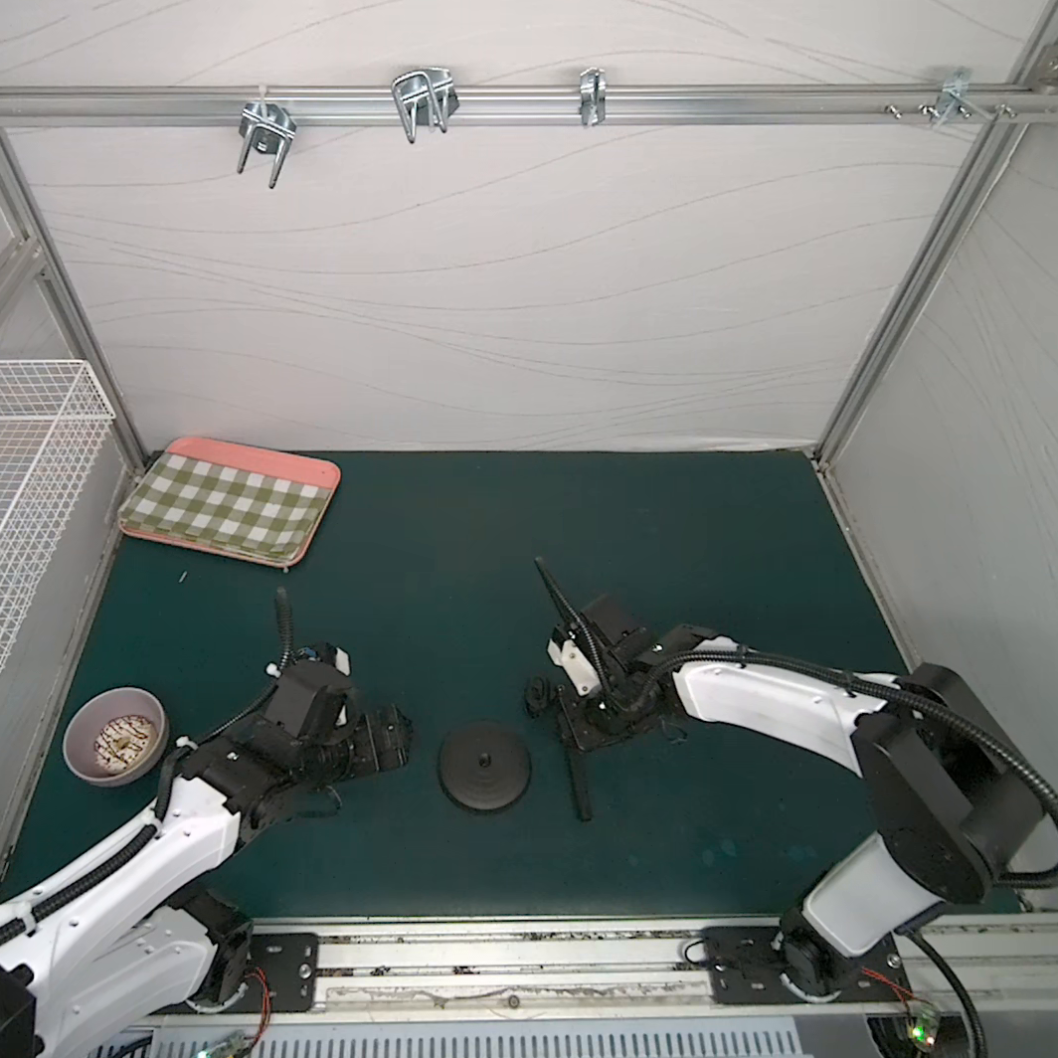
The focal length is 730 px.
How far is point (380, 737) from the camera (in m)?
0.769
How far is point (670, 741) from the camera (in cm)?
73.7
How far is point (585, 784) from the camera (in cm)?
87.6
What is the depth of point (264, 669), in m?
0.660
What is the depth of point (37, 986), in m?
0.424
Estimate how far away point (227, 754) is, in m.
0.615
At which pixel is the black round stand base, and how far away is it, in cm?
(478, 768), 88.2 cm
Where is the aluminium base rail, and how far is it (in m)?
(357, 978), 0.765 m
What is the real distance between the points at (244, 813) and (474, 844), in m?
0.372
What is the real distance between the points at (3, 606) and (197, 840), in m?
0.269
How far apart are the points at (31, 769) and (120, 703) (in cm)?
18.8
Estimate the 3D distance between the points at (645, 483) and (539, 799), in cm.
57.0
